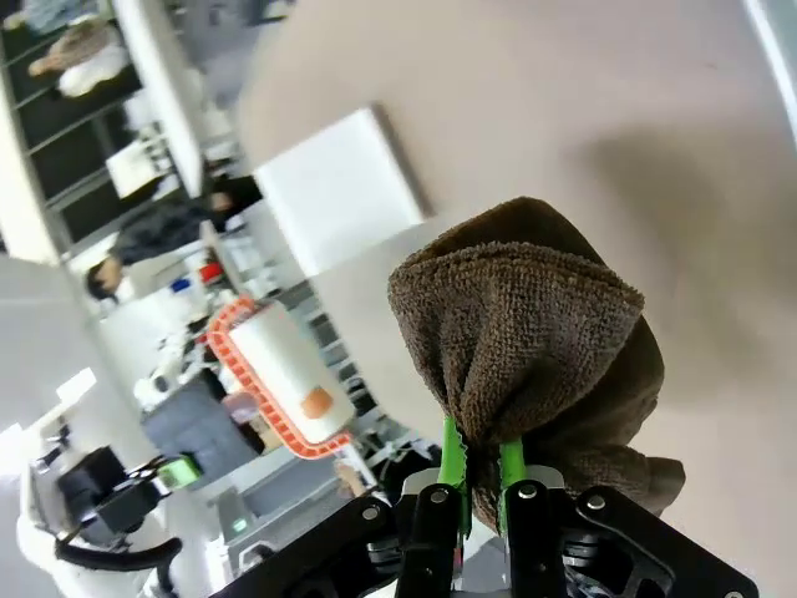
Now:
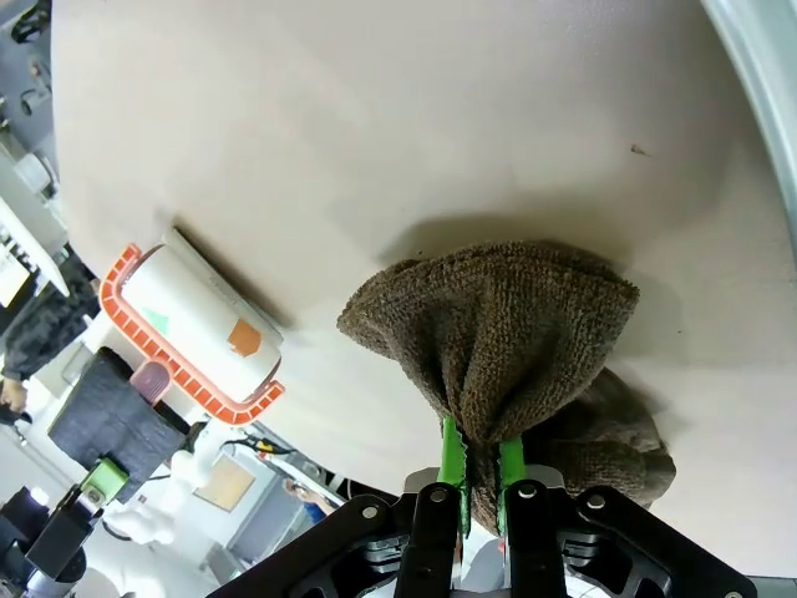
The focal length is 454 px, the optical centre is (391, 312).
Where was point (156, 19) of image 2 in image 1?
out of view
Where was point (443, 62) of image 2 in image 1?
[608, 5]
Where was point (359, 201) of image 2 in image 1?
[534, 90]
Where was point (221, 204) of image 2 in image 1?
[423, 88]
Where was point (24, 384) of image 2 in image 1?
[124, 269]
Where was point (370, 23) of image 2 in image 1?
out of view
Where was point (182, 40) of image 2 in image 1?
out of view
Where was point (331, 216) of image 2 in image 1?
[511, 101]
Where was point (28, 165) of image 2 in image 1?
[185, 79]
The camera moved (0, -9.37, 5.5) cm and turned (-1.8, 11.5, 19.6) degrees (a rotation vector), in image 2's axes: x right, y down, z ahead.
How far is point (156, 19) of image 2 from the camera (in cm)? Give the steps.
Same point in image 1: out of view, so can't triangulate
Depth ≈ 12.9 cm
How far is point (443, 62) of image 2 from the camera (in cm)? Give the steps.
Same point in image 1: (608, 5)
Lens distortion: too large to triangulate
Depth ≈ 9.8 cm
